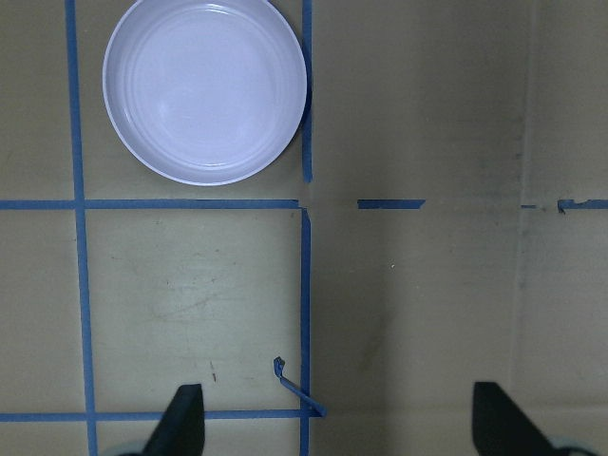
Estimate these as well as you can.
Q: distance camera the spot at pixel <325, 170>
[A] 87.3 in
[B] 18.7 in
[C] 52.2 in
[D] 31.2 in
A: B
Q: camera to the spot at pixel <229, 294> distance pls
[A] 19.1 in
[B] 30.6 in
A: A
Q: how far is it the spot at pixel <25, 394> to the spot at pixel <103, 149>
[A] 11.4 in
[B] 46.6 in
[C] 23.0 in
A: A
